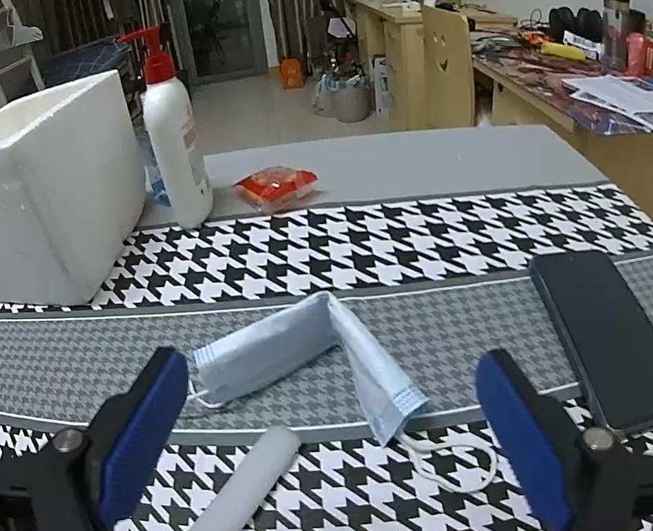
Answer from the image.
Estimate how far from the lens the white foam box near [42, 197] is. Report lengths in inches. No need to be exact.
11 in.

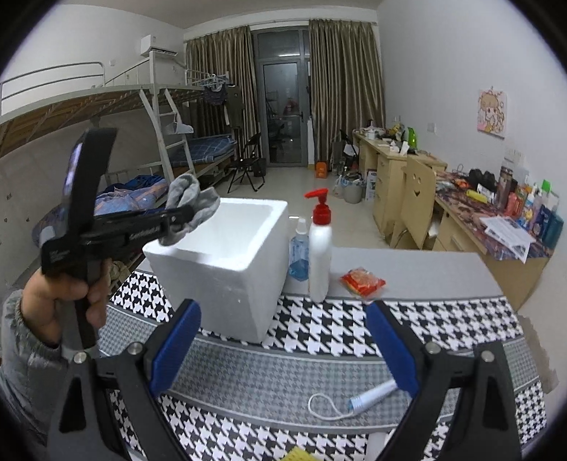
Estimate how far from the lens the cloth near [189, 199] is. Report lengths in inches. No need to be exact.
10 in.

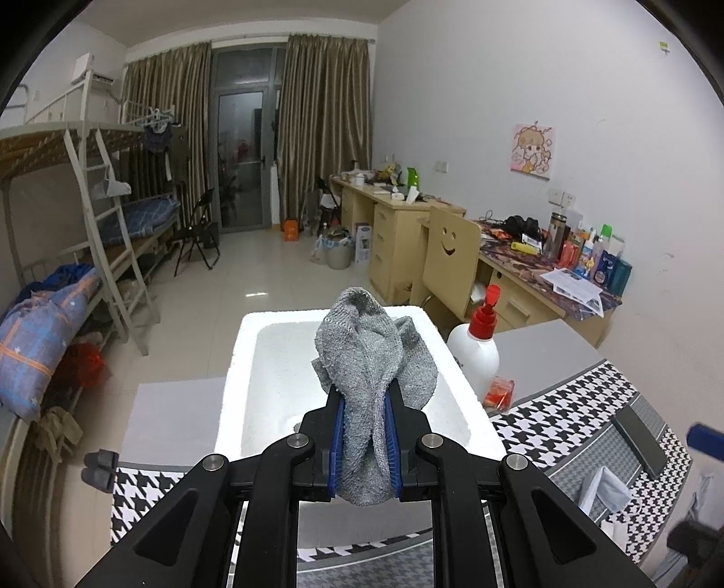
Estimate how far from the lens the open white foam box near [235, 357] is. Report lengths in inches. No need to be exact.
8 in.

